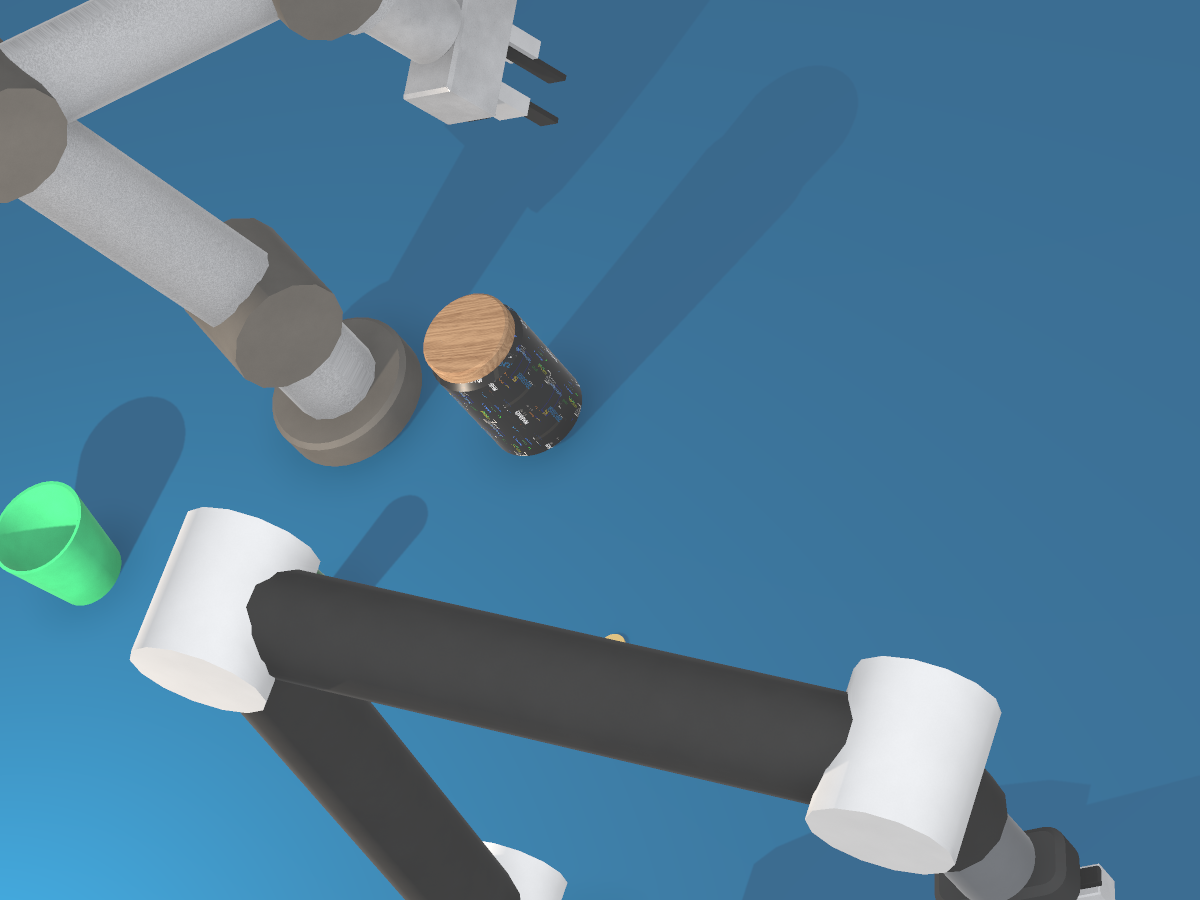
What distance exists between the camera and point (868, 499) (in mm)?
2751

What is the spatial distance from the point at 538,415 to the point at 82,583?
1.396ft

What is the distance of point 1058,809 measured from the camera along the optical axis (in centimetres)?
254.8

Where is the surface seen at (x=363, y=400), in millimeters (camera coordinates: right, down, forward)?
(-190, -40, 2982)

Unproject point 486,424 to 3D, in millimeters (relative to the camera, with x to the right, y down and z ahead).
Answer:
(-88, -20, 2883)

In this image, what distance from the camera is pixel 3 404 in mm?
3220

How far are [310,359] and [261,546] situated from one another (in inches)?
31.93

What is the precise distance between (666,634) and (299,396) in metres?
0.392

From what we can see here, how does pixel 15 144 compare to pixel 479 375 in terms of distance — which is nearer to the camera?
pixel 15 144

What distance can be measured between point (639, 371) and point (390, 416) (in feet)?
0.693

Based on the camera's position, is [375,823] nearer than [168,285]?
Yes

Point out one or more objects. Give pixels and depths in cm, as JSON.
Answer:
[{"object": "cup", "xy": [57, 544], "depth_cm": 307.6}]

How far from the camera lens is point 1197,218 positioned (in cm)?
274.3

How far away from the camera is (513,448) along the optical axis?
2908mm

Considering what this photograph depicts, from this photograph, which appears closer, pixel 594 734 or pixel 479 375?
pixel 594 734

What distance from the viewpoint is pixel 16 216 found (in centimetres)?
333.4

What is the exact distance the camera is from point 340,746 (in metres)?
2.238

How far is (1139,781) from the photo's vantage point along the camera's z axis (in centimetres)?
253.1
